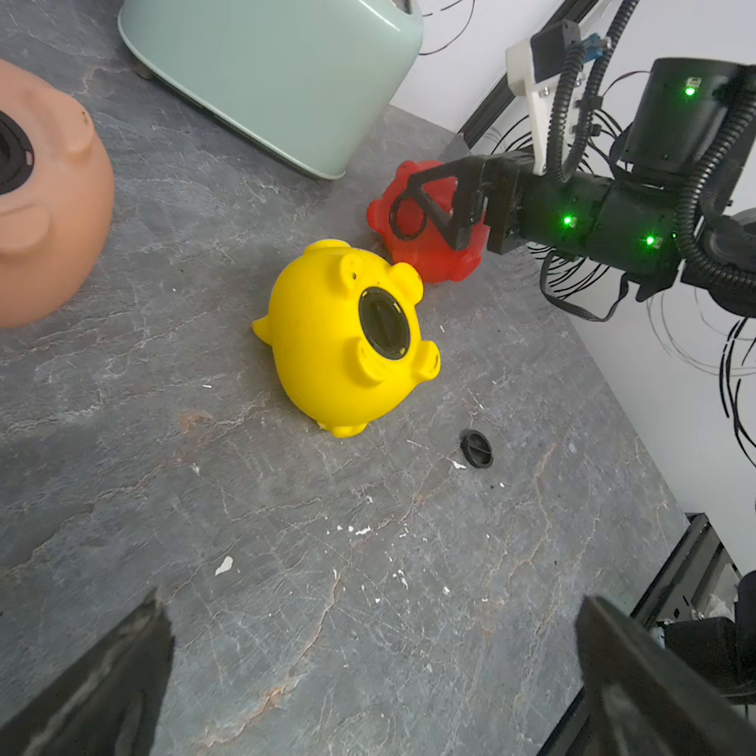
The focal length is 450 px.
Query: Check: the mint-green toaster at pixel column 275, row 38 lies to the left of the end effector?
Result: Yes.
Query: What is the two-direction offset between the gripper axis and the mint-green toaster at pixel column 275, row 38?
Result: Left 7.7 cm; up 14.2 cm.
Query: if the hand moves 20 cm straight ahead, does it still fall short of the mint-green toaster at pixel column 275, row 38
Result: Yes.
